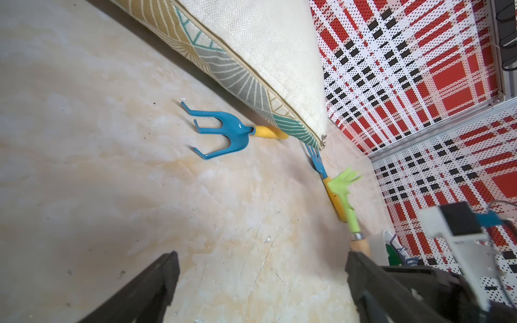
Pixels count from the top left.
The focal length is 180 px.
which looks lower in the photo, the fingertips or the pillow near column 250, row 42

The fingertips.

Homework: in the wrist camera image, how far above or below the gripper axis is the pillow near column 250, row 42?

10.6 centimeters up.

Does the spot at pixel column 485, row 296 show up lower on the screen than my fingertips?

Yes.

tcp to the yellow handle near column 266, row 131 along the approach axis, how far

25.0 centimeters.

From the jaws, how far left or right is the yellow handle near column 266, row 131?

1.0 centimeters right.

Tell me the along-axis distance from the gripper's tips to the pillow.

17.1 centimeters.

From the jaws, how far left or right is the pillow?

1.2 centimeters left.

